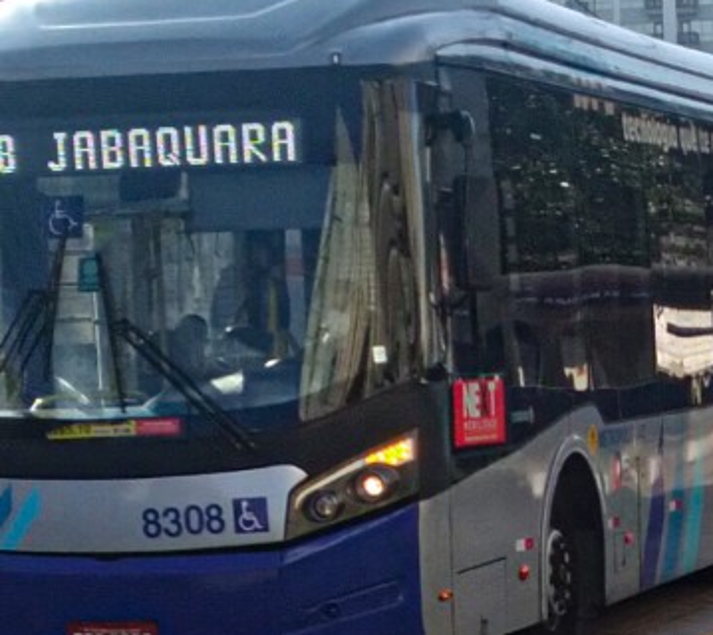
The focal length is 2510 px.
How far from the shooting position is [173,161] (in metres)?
10.6

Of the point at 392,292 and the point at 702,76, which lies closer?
the point at 392,292

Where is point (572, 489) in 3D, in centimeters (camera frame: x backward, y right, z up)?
(-1266, 110, -87)

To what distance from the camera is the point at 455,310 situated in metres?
11.0

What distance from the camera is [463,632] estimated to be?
11.0m

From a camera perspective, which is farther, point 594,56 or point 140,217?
point 594,56

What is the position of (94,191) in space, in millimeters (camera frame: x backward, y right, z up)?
(-10678, -1114, 536)

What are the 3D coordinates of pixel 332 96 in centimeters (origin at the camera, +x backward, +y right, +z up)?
(-1062, -10, 94)

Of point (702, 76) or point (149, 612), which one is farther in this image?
point (702, 76)

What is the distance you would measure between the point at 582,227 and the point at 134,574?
11.8 feet

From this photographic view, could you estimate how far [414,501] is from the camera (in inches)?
415

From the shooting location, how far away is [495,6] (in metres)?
12.1

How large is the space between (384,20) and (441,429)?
1812 millimetres

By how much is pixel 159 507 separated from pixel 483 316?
183 centimetres

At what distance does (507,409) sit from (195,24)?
90.4 inches

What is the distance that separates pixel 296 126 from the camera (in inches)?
417

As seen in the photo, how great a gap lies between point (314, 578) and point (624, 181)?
417 centimetres

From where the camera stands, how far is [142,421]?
10.5m

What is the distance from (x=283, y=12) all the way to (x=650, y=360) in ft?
13.1

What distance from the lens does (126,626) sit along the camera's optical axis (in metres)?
10.5

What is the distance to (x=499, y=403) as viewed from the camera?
1143 centimetres
